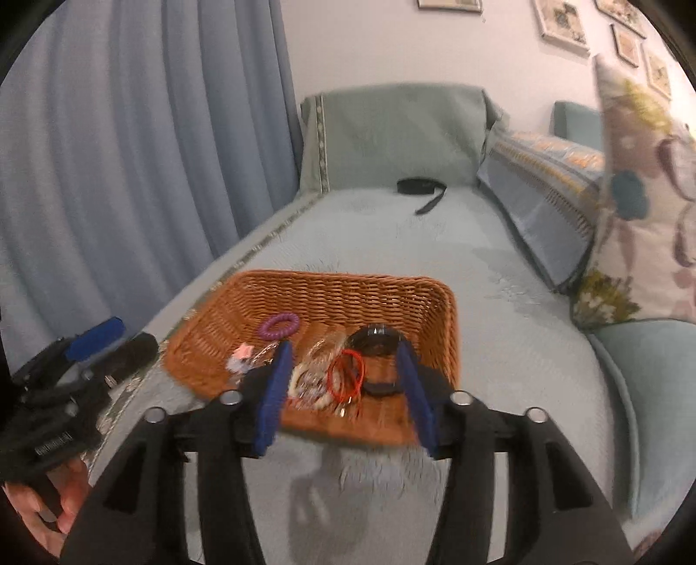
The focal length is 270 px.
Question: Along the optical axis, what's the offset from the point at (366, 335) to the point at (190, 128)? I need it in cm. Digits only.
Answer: 30.3

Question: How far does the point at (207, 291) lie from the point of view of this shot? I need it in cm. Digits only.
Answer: 47.2

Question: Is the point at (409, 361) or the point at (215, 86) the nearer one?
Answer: point at (409, 361)

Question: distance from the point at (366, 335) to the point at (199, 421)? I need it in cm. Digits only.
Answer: 19.2

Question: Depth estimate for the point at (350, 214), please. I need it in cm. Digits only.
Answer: 74.4

